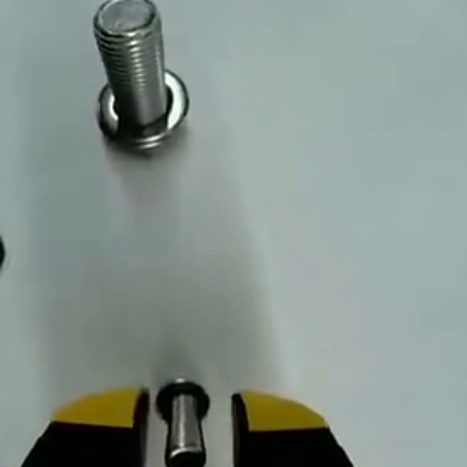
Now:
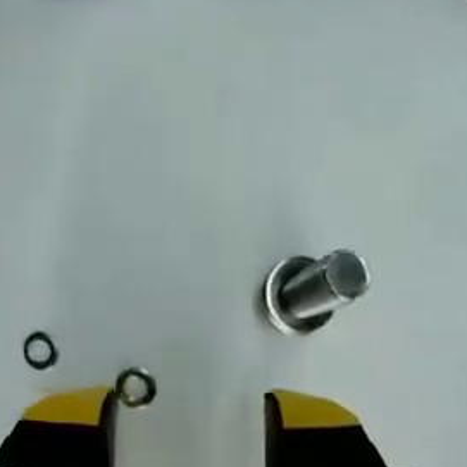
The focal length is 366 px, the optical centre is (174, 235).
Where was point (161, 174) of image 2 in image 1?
[14, 61]
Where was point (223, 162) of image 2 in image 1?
[75, 33]
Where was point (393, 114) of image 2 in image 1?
out of view
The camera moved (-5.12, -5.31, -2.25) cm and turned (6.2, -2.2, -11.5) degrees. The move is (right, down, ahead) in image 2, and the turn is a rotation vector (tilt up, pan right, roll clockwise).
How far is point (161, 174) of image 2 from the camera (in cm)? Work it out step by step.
Same point in image 1: (14, 61)
Lens distortion: too large to triangulate
Depth by eye ≈ 19.5 cm
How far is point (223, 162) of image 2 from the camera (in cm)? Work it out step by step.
Same point in image 1: (75, 33)
Lens distortion: too large to triangulate
Depth by eye ≈ 19.7 cm
